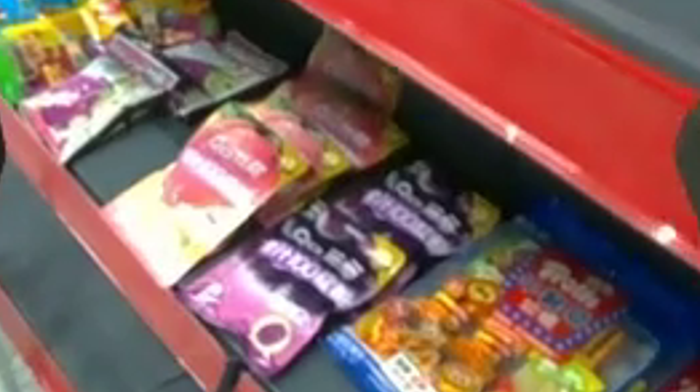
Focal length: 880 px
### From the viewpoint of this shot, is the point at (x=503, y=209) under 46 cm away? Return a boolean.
false

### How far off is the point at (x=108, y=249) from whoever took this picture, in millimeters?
771 mm

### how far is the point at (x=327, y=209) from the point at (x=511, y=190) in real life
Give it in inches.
6 in

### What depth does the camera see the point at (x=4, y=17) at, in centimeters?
94 cm

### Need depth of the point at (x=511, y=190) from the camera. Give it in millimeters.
788 mm

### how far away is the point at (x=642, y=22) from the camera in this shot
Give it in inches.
11 in

